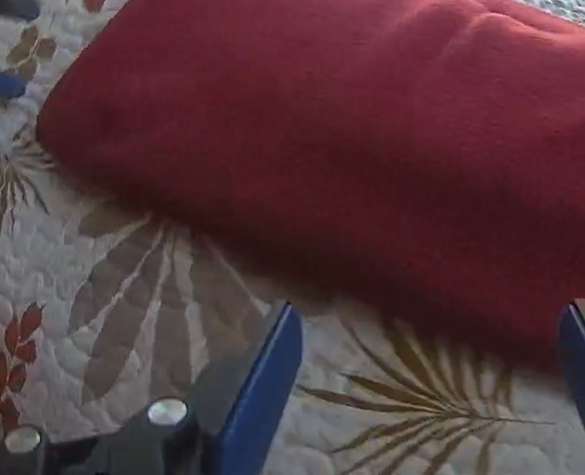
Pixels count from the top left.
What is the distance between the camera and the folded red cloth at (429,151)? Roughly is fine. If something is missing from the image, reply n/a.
24 centimetres

